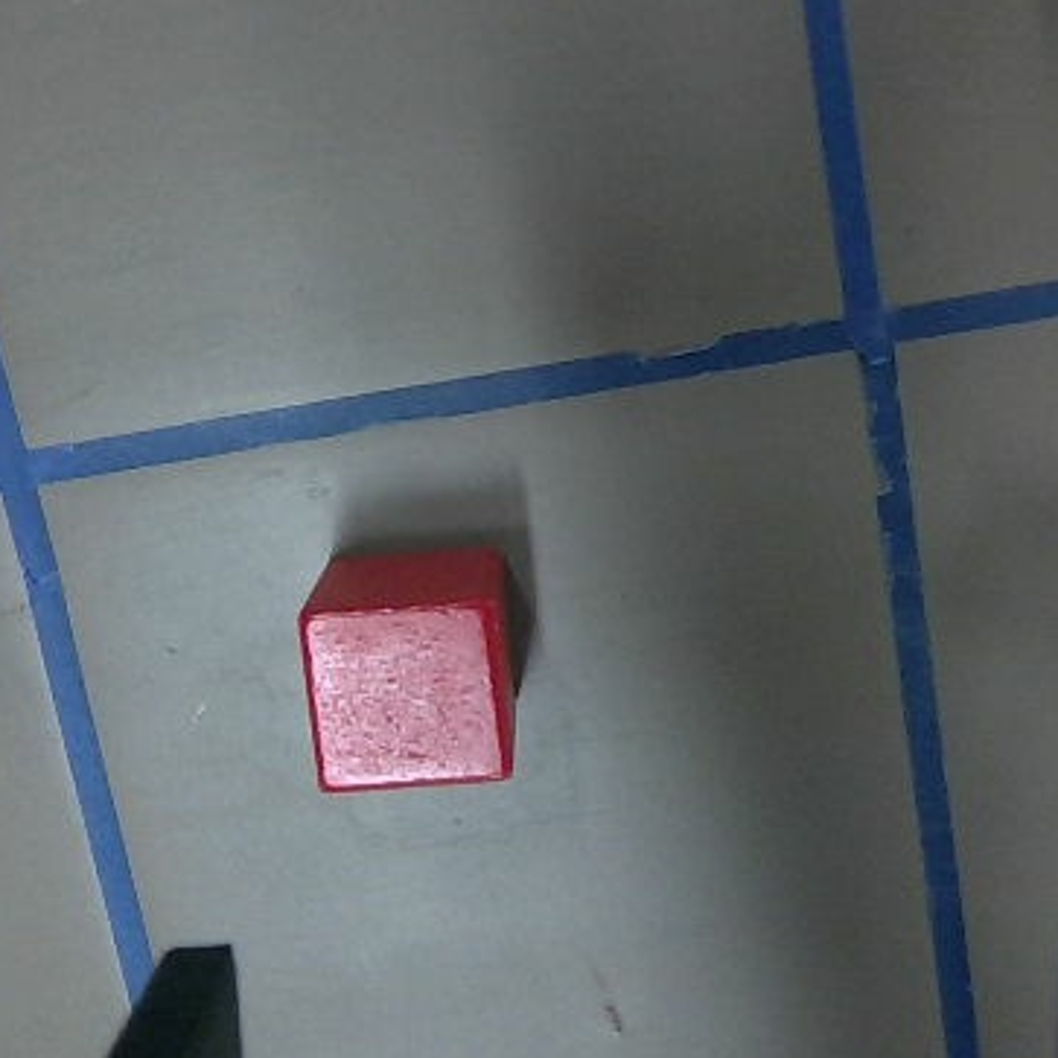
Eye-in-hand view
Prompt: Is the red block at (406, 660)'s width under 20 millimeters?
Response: no

